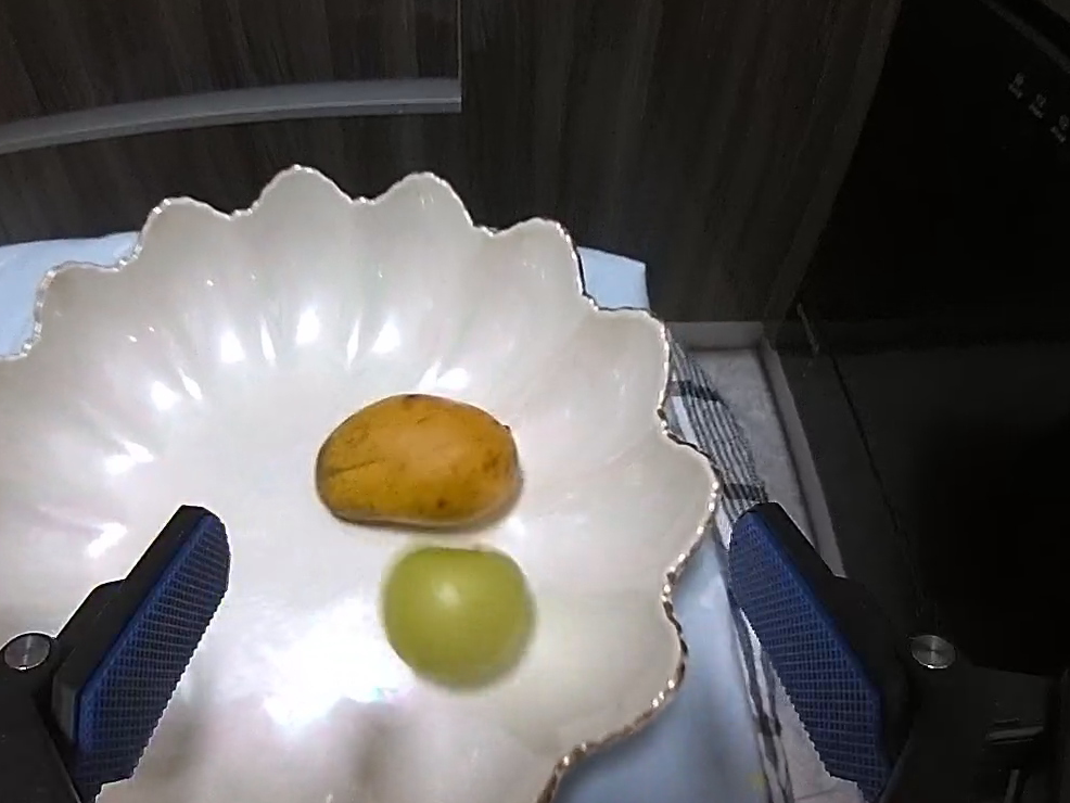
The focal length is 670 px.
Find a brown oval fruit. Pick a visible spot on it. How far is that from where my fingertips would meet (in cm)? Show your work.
Where the fingertips would meet: pixel (483, 508), depth ≈ 12.9 cm
Brown oval fruit: pixel (416, 458), depth ≈ 23.7 cm
Forward = object depth - fingertip depth = 23.7 - 12.9 = 10.8 cm
Right of the fingertips ≈ -2.3 cm
Down from the fingertips ≈ 1.2 cm
Total distance = √(forward² + right² + down²) = √(10.8² + (-2.3)² + 1.2²) = 11.1 cm
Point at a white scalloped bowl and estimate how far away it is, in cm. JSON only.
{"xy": [193, 370], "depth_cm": 29.3}
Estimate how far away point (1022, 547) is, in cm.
35.5
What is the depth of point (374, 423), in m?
0.25
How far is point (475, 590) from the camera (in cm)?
19.1
